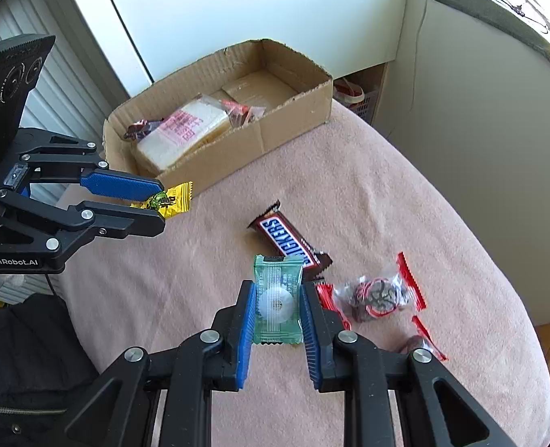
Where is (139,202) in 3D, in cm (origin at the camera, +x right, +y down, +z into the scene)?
(-9.7, -1.5, 15.9)

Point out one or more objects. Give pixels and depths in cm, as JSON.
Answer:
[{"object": "table", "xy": [395, 197], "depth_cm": 23.8}, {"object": "cardboard box", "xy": [233, 161], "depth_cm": 25.2}, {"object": "green mint packet", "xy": [277, 300], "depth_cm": 11.7}]

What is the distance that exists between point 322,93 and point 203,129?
132mm

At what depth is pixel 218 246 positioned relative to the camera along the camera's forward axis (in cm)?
23.8

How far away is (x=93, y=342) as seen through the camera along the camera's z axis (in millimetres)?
202

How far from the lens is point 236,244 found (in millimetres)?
237

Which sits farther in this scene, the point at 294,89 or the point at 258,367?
the point at 294,89

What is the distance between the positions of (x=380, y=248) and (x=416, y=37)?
0.59m

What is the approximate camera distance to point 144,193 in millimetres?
157

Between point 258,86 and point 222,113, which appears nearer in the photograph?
point 222,113

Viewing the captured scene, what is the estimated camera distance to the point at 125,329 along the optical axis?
208 millimetres

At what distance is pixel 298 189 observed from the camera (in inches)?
9.97

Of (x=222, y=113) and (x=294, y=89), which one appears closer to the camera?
(x=222, y=113)

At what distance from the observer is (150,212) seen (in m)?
0.14

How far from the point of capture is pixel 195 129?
0.784 ft

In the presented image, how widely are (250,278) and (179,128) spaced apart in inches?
7.04

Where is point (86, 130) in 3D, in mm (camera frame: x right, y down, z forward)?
(-401, -201, 392)

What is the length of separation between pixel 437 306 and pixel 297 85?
12.50 inches
